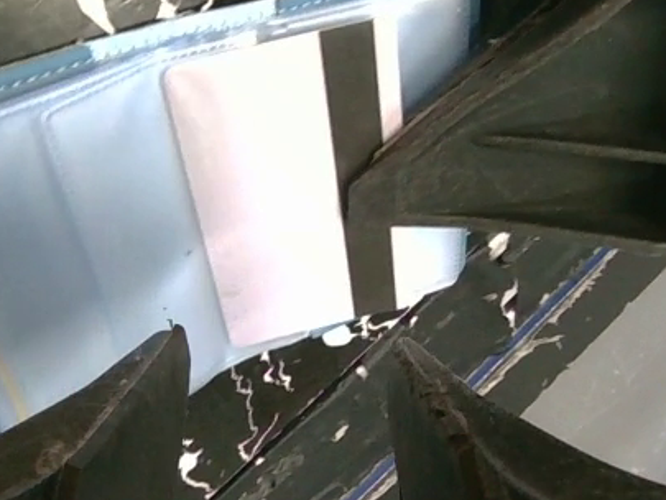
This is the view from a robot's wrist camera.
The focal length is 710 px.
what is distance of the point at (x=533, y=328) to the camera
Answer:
It's 12.5 in away.
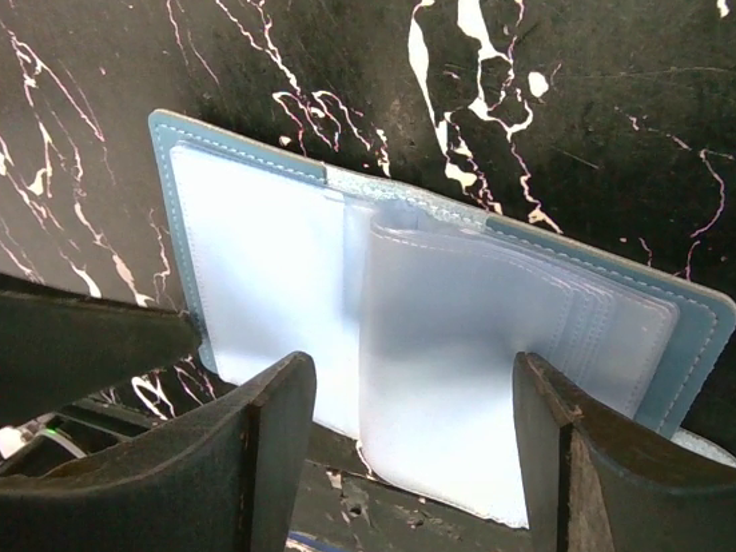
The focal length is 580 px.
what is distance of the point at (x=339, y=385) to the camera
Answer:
It's 7.5 in away.
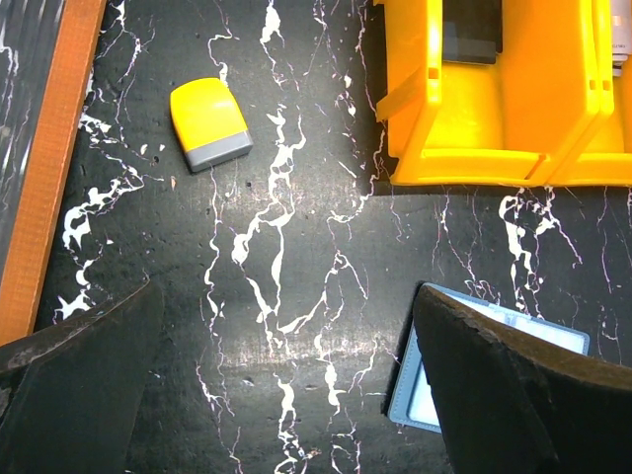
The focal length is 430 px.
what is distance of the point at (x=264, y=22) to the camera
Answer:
It's 12.0 in away.
